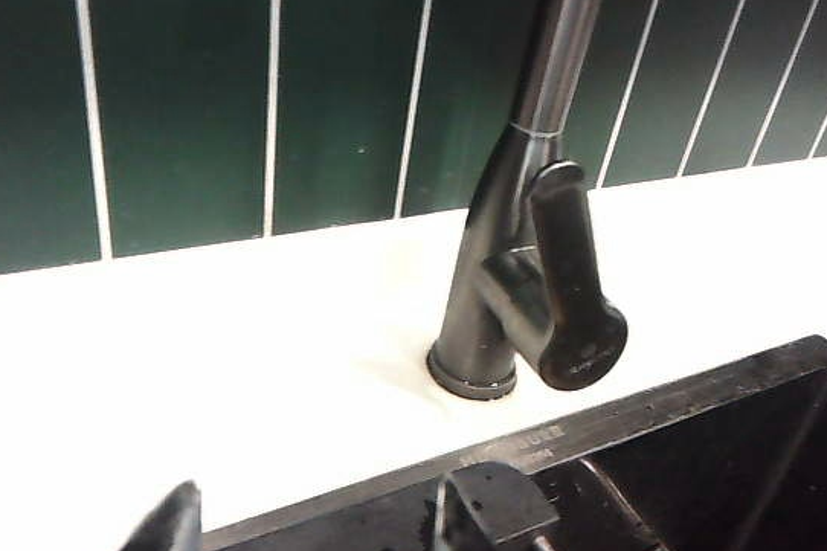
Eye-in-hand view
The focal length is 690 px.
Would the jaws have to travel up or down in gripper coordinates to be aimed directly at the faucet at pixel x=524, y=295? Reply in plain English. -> It's down.
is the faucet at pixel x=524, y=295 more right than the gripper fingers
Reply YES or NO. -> YES
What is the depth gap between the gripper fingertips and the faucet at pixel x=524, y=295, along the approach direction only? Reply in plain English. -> 0.185 m forward.
